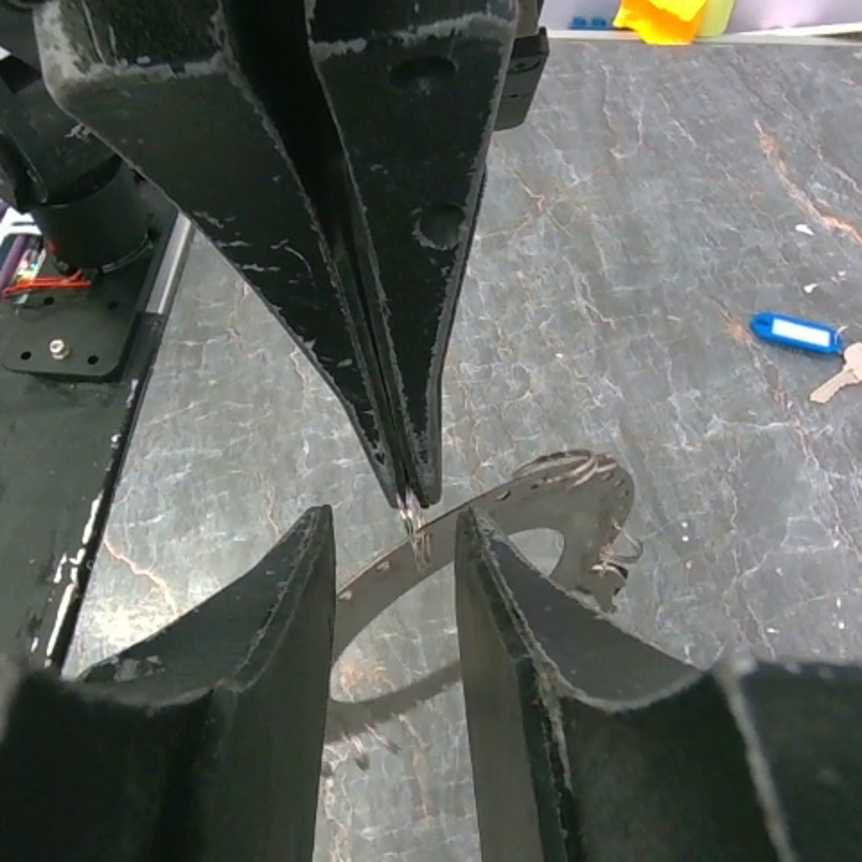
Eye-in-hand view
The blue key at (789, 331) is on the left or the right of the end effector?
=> right
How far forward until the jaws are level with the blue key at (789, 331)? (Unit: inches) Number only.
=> 9.2
